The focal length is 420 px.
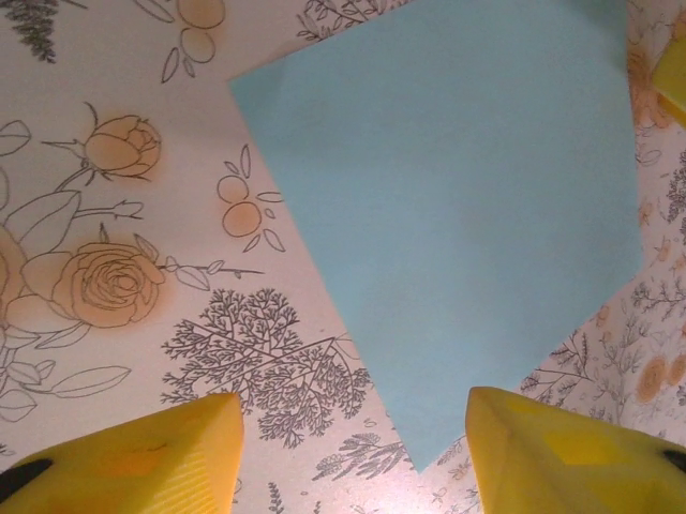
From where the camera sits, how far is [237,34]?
122 mm

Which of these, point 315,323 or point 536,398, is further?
point 536,398

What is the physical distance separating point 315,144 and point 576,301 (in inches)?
7.29

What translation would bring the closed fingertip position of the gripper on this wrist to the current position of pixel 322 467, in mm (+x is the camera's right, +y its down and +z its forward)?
(-12, 55, 83)

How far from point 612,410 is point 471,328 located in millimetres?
177

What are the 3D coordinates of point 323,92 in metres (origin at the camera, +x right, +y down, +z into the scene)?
(-0.008, -0.055, 0.139)

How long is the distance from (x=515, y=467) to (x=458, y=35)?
5.93 inches

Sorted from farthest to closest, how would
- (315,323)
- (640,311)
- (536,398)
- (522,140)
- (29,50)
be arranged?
1. (640,311)
2. (536,398)
3. (522,140)
4. (315,323)
5. (29,50)

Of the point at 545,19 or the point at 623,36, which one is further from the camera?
the point at 623,36

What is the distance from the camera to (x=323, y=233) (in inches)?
5.96

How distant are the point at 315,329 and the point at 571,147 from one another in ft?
0.51

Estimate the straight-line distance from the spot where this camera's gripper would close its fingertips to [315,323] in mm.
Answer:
67

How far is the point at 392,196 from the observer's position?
0.16 meters

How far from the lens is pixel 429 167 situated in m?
0.17

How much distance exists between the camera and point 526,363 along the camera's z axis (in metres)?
0.23

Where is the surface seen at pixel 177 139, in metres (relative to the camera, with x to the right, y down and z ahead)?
(-0.049, -0.034, 0.121)

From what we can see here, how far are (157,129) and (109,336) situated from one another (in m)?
0.06

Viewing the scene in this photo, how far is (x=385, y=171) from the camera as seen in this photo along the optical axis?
157mm

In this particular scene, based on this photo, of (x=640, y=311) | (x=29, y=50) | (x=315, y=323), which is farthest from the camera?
(x=640, y=311)

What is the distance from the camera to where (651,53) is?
219 millimetres

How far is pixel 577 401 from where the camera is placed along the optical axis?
26.8cm

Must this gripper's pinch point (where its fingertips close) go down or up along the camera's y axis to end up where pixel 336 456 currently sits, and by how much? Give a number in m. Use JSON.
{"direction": "down", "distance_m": 0.052}

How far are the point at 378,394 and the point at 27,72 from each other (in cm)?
16.2

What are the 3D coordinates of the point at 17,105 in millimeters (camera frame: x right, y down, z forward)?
(-81, -38, 102)

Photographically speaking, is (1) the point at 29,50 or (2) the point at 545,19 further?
(2) the point at 545,19

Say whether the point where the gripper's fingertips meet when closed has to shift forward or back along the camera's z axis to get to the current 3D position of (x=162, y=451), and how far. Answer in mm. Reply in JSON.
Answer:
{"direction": "back", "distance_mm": 25}

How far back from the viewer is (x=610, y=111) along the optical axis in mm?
215
